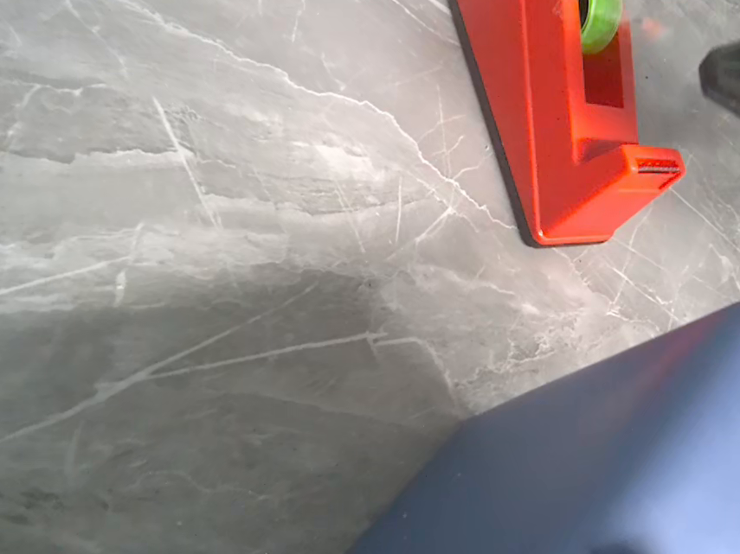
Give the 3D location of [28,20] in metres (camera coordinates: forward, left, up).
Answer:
(0.224, 0.116, 0.084)

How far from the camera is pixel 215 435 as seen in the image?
0.653ft

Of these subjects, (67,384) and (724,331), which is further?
(67,384)

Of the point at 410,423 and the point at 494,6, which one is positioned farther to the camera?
the point at 494,6

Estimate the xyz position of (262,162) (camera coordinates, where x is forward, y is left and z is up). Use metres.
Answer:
(0.242, 0.041, 0.043)

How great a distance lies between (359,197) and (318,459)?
10.5 centimetres

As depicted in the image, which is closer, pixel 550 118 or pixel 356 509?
pixel 356 509

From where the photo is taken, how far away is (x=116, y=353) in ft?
0.643

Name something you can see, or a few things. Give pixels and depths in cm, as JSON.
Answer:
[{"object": "green tape roll", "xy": [593, 5], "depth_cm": 26.4}]

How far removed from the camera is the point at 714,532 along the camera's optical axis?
0.093m

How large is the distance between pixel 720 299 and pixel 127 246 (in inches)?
13.34

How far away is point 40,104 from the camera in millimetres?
215

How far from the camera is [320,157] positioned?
255 mm

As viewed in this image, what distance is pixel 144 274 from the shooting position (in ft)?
0.683

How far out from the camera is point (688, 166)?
38.8 centimetres

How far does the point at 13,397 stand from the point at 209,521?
0.211 feet

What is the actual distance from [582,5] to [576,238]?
107 millimetres

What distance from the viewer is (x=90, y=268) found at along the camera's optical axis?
0.202 m
